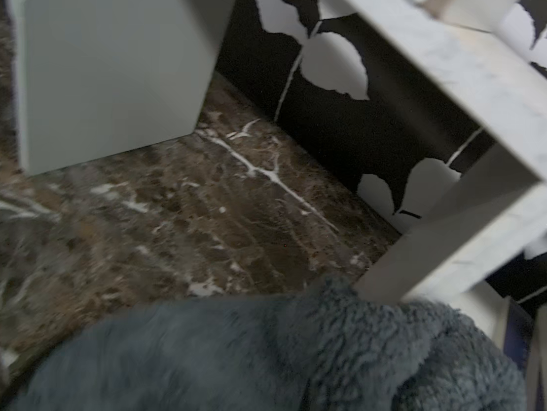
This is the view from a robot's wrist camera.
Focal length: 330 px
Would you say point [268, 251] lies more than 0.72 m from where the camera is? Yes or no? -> no
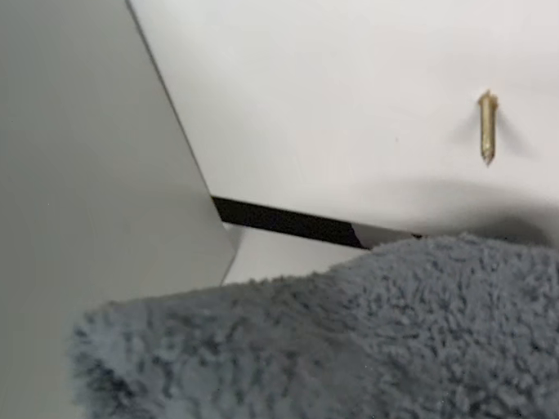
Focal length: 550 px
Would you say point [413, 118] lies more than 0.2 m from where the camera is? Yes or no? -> no
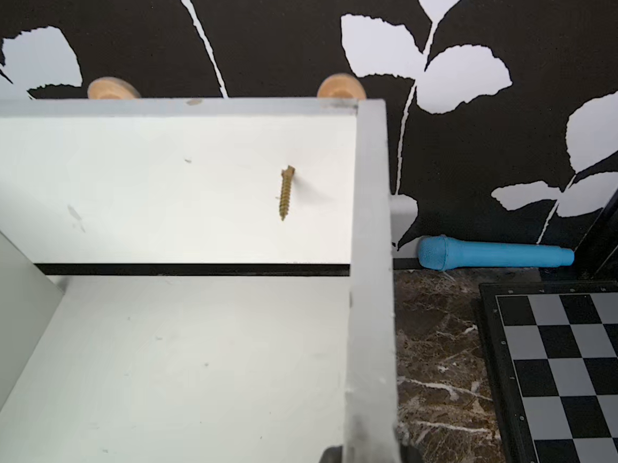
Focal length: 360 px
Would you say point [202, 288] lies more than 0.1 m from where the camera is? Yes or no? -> yes
